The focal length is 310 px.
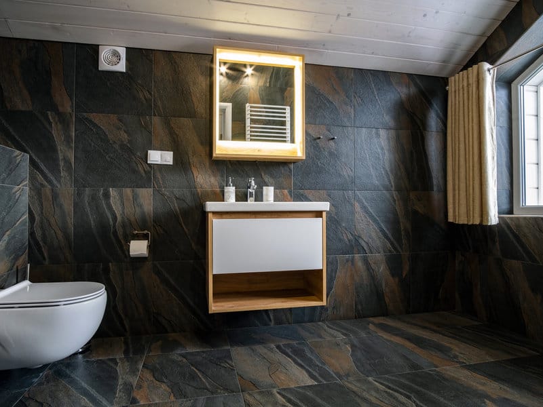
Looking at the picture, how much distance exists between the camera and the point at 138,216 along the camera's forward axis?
2.04 m

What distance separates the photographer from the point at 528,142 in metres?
2.35

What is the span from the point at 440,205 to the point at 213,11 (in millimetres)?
2242

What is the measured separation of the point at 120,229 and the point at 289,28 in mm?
1754

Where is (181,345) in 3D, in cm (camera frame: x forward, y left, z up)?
(187, 55, -86)

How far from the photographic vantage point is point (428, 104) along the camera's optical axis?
8.48ft

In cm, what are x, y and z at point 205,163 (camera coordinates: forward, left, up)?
(214, 46, 28)

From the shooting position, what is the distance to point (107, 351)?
5.85ft

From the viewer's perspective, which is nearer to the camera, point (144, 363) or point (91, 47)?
point (144, 363)

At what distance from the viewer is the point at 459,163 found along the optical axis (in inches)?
93.7

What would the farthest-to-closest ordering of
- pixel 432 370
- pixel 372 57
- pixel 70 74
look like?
pixel 372 57 → pixel 70 74 → pixel 432 370

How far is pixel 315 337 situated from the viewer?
6.64ft

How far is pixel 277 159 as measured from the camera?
85.6 inches

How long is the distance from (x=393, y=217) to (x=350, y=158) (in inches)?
23.0

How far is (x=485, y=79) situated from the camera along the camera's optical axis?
222 cm

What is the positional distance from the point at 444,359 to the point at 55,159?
2608mm

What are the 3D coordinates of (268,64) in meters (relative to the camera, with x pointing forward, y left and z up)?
(2.19, 0.02, 0.98)

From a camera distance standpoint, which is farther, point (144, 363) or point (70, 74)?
point (70, 74)

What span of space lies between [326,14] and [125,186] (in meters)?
1.75

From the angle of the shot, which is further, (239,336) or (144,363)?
(239,336)

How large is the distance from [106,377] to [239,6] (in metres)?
2.22

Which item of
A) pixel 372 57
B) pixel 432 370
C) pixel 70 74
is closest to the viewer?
pixel 432 370

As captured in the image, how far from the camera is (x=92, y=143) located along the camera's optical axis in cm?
199
